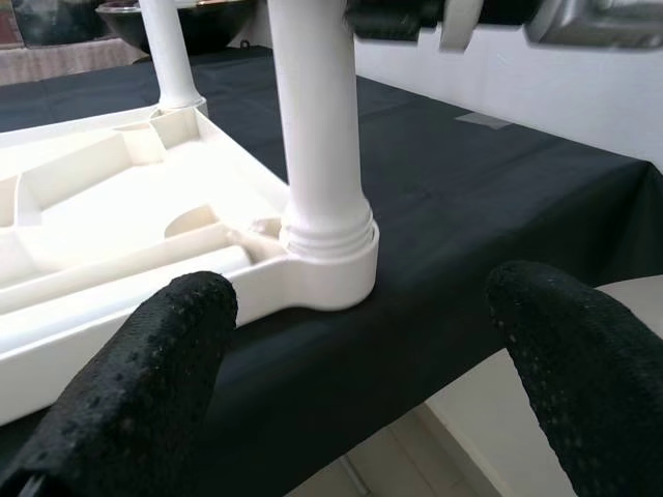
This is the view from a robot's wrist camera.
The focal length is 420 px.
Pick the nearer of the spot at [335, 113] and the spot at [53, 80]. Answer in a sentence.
Of the spot at [335, 113] and the spot at [53, 80], nearest the camera position is the spot at [335, 113].

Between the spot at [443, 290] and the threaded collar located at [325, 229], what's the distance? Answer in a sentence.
The actual distance between the spot at [443, 290] and the threaded collar located at [325, 229] is close to 0.092 m.

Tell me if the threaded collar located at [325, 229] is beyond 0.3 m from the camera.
No

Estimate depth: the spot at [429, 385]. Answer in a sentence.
The spot at [429, 385] sits 0.286 m from the camera.

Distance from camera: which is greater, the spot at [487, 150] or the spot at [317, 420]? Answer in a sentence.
Out of the spot at [487, 150] and the spot at [317, 420], the one further from the camera is the spot at [487, 150].

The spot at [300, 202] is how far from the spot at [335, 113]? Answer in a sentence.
Going straight from the spot at [335, 113] to the spot at [300, 202] covers 0.049 m.

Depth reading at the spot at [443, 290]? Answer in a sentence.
The spot at [443, 290] appears at a camera distance of 0.262 m.

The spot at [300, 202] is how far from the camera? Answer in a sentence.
The camera's distance to the spot at [300, 202] comes out to 0.217 m.

